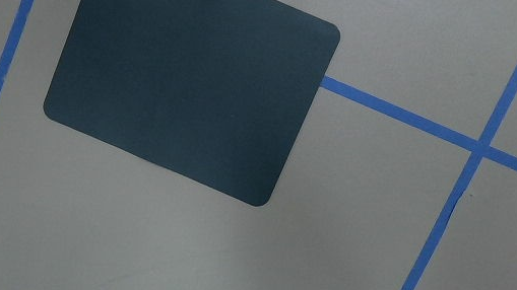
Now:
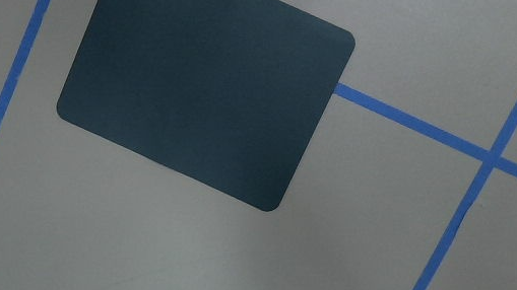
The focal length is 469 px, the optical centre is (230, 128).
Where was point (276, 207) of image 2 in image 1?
[267, 201]
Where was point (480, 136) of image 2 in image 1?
[469, 126]
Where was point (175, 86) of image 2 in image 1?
[161, 83]
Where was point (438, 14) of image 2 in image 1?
[422, 5]
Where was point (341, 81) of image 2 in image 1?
[328, 74]
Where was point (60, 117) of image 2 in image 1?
[48, 117]
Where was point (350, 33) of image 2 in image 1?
[335, 26]
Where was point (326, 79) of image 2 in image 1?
[313, 73]
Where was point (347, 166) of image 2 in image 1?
[336, 159]
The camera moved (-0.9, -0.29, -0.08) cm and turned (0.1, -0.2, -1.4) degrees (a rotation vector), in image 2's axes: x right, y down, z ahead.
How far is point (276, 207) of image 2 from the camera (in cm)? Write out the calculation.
Match in image 1: (267, 201)
Lens distortion: small
Without the rotation = (267, 201) rotated by (-0.1, 0.2, 1.4) degrees = (267, 203)
Shift in x = 267 - 276 = -9 px, too small to triangulate
Depth ≈ 40.0 cm
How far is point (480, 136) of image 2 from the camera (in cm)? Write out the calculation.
Match in image 1: (469, 126)
Lens distortion: small
Without the rotation = (469, 126) rotated by (-0.1, 0.2, 1.4) degrees = (471, 133)
Shift in x = 471 - 480 = -9 px, too small to triangulate
Depth ≈ 38.3 cm
